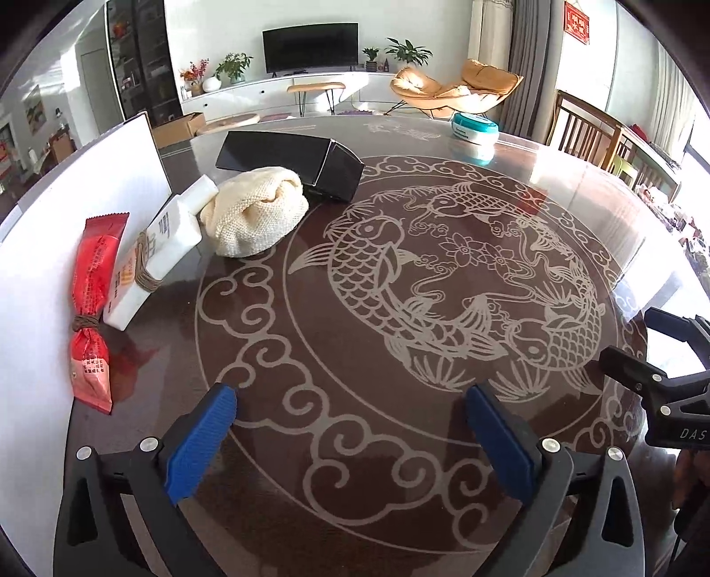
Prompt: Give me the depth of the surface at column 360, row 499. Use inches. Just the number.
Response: 3.6

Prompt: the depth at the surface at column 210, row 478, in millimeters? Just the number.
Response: 92

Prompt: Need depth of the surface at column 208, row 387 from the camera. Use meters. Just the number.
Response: 0.118

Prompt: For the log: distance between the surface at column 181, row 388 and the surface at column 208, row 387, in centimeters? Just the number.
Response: 1.7

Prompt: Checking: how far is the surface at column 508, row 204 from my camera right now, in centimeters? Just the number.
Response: 21.6

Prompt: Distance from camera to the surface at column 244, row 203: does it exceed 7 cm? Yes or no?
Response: yes

